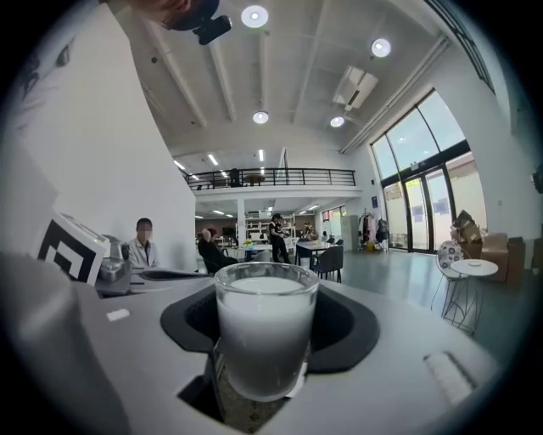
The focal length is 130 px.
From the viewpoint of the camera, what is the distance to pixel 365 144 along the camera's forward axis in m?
3.92

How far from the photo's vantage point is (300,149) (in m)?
4.81

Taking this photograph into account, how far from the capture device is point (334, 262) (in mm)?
1677

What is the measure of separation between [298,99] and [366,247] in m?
5.75

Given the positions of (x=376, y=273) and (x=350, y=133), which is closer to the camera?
(x=376, y=273)

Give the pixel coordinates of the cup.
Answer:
(265, 341)

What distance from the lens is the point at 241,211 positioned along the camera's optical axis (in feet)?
14.01

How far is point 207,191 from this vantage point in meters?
4.22

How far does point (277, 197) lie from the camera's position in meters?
4.38

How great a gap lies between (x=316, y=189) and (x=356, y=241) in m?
2.62

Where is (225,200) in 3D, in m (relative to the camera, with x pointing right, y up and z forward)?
(-1.582, 0.596, 4.336)

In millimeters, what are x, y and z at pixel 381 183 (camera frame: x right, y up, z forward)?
(4003, 1193, 3687)

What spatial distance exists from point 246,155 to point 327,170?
374.9 cm

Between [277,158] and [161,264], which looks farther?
[277,158]

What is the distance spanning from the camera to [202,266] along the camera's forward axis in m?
3.31

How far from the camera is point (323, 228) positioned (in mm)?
6253

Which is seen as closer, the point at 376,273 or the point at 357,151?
the point at 376,273

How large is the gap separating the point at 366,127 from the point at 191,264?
656.4 centimetres
